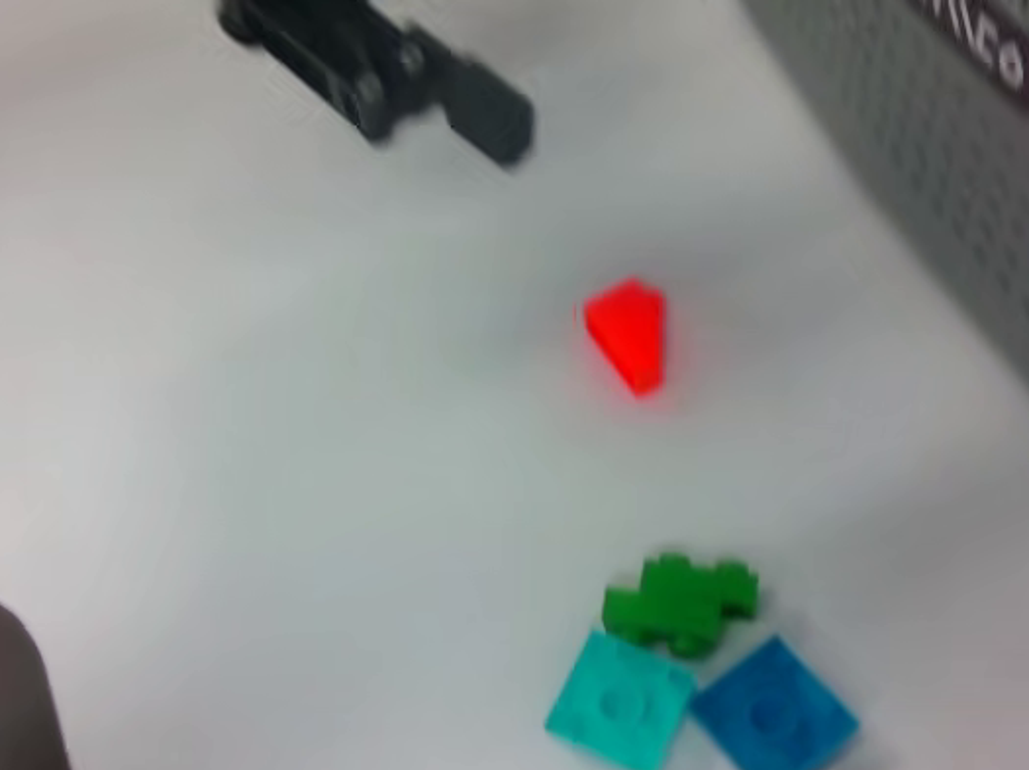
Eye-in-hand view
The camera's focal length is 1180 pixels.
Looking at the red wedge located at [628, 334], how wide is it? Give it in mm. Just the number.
24
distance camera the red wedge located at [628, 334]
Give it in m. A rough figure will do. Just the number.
0.36
